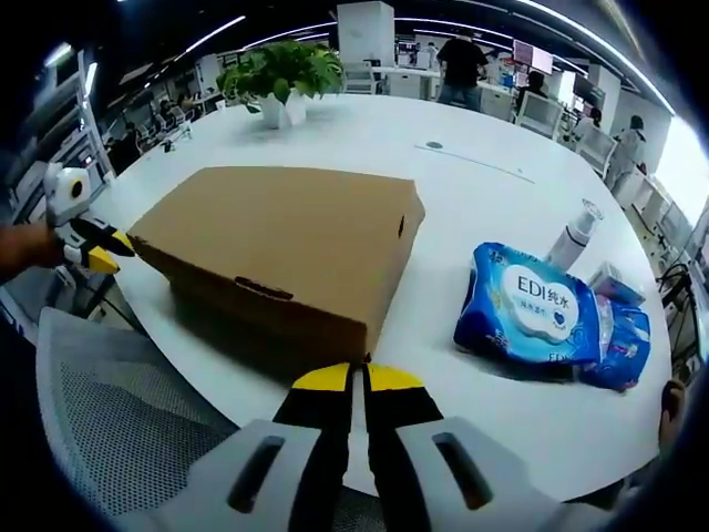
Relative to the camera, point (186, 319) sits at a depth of 0.221 m.
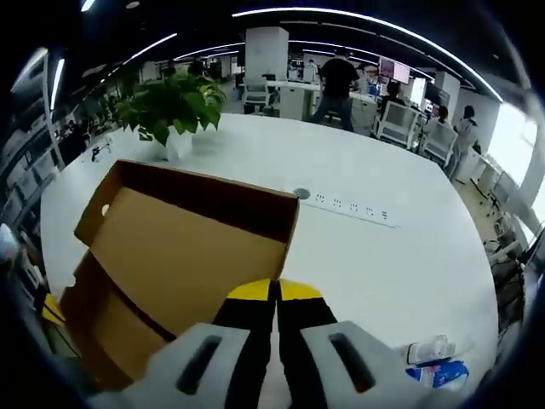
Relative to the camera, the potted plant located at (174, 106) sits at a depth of 0.408 m.
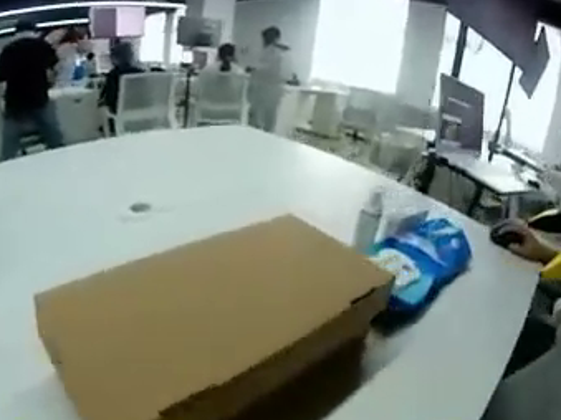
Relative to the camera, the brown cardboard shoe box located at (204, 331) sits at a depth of 0.225 m.
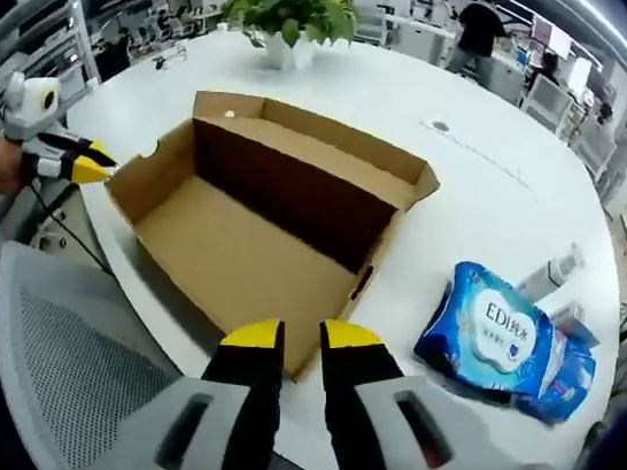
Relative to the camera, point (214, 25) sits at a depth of 3.539 m.
